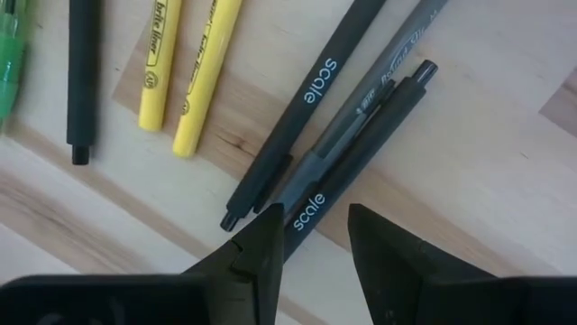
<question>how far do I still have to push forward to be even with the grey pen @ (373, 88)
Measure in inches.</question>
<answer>approximately 0.6 inches</answer>
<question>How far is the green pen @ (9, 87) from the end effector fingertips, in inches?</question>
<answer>approximately 5.6 inches</answer>
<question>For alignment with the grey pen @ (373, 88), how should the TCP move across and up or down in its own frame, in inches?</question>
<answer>0.8 inches right, then 1.7 inches up</answer>
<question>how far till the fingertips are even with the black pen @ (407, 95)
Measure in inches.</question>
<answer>approximately 0.6 inches</answer>
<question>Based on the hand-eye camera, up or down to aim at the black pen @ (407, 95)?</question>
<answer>up</answer>
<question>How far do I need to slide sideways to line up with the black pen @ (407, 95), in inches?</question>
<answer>1.3 inches right</answer>
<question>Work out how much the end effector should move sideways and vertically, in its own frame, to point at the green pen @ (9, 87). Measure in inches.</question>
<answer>5.2 inches left, then 1.7 inches up</answer>
